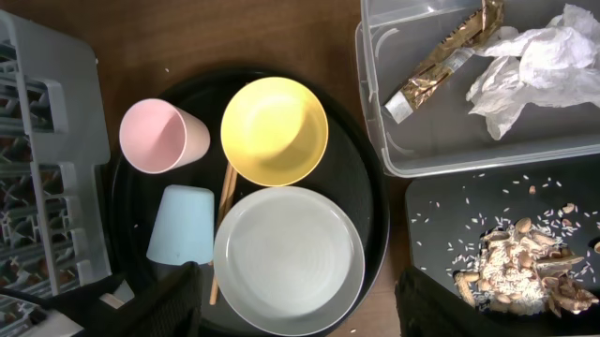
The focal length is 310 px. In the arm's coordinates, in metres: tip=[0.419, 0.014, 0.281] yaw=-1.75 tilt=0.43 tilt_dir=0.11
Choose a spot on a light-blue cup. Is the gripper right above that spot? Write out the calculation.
Light-blue cup: at (182, 240)
Where the gripper would land: (327, 191)
Offset right in the image ≈ -0.168 m
Offset up in the image ≈ -0.057 m
Image right, in the arm's axes = (cos(yaw), sin(yaw)) = (cos(-1.75), sin(-1.75)) = (-0.178, -0.984)
Image up, in the arm's axes = (-sin(yaw), cos(yaw)) = (0.984, -0.178)
Move = offset right × image right + offset up × image up = -0.168 × (-0.178, -0.984) + (-0.057) × (0.984, -0.178) = (-0.026, 0.175) m
Target = tip + move = (0.419, 0.014) + (-0.026, 0.175) = (0.393, 0.189) m
Distance to move = √((-0.026)² + 0.175²) = 0.177 m
Lined up (within 0.02 m)? 0.177 ≥ 0.02, so no
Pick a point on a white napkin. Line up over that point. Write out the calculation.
White napkin: at (553, 80)
Where the gripper would land: (327, 191)
Offset right in the image ≈ 0.231 m
Offset up in the image ≈ 0.123 m
Image right, in the arm's axes = (cos(yaw), sin(yaw)) = (cos(-1.75), sin(-1.75)) = (-0.178, -0.984)
Image up, in the arm's axes = (-sin(yaw), cos(yaw)) = (0.984, -0.178)
Move = offset right × image right + offset up × image up = 0.231 × (-0.178, -0.984) + 0.123 × (0.984, -0.178) = (0.080, -0.249) m
Target = tip + move = (0.419, 0.014) + (0.080, -0.249) = (0.499, -0.235) m
Distance to move = √(0.080² + (-0.249)²) = 0.262 m
Lined up to begin with (within 0.02 m)? 0.262 ≥ 0.02, so no
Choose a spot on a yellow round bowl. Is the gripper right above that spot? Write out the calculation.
Yellow round bowl: at (274, 125)
Where the gripper would land: (327, 191)
Offset right in the image ≈ -0.067 m
Offset up in the image ≈ 0.080 m
Image right, in the arm's axes = (cos(yaw), sin(yaw)) = (cos(-1.75), sin(-1.75)) = (-0.178, -0.984)
Image up, in the arm's axes = (-sin(yaw), cos(yaw)) = (0.984, -0.178)
Move = offset right × image right + offset up × image up = -0.067 × (-0.178, -0.984) + 0.080 × (0.984, -0.178) = (0.091, 0.052) m
Target = tip + move = (0.419, 0.014) + (0.091, 0.052) = (0.510, 0.066) m
Distance to move = √(0.091² + 0.052²) = 0.105 m
Lined up (within 0.02 m)? 0.105 ≥ 0.02, so no
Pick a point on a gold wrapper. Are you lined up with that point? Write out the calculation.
Gold wrapper: at (448, 56)
Where the gripper would land: (327, 191)
Offset right in the image ≈ 0.131 m
Offset up in the image ≈ 0.153 m
Image right, in the arm's axes = (cos(yaw), sin(yaw)) = (cos(-1.75), sin(-1.75)) = (-0.178, -0.984)
Image up, in the arm's axes = (-sin(yaw), cos(yaw)) = (0.984, -0.178)
Move = offset right × image right + offset up × image up = 0.131 × (-0.178, -0.984) + 0.153 × (0.984, -0.178) = (0.127, -0.156) m
Target = tip + move = (0.419, 0.014) + (0.127, -0.156) = (0.546, -0.142) m
Distance to move = √(0.127² + (-0.156)²) = 0.201 m
Lined up (within 0.02 m)? 0.201 ≥ 0.02, so no
